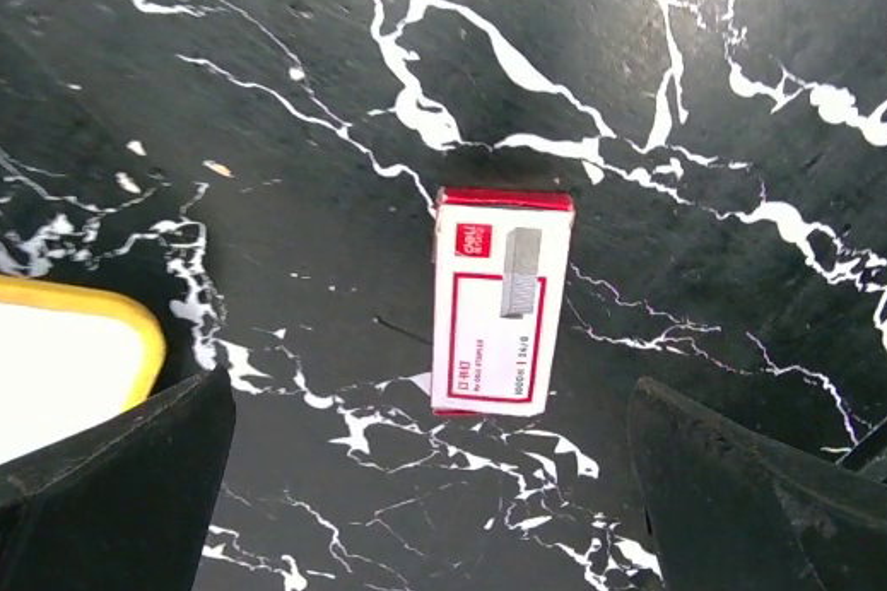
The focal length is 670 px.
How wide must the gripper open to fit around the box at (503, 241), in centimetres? 3.6 centimetres.
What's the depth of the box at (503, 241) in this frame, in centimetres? 18.7 centimetres.
